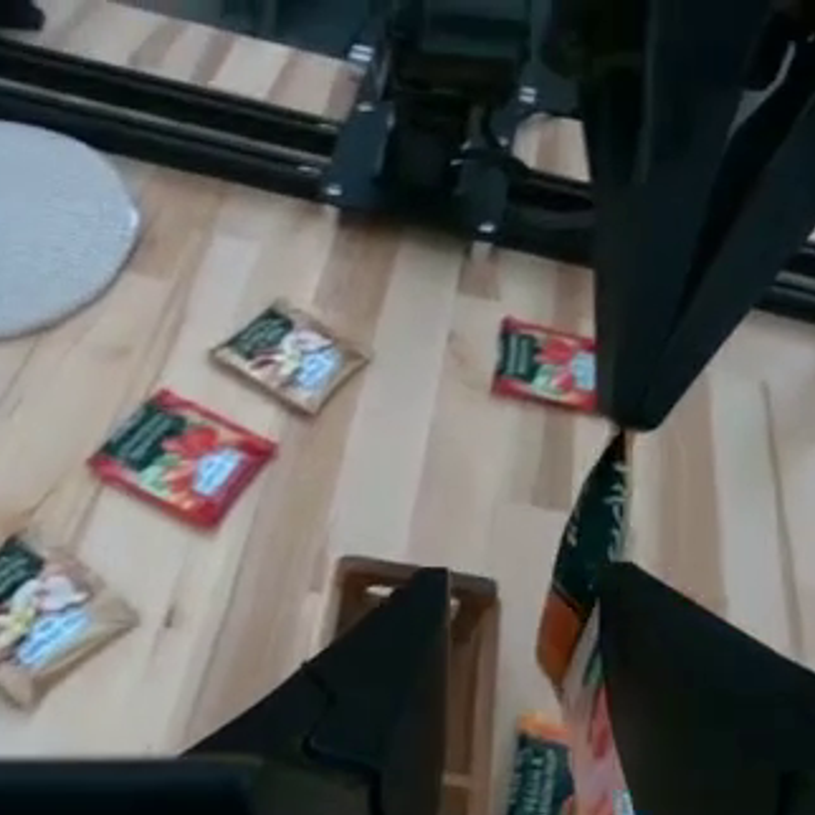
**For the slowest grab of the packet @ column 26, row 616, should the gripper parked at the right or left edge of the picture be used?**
right

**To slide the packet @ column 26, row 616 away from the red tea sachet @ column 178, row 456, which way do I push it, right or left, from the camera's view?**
left

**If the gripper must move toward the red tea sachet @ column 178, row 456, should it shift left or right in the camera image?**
left

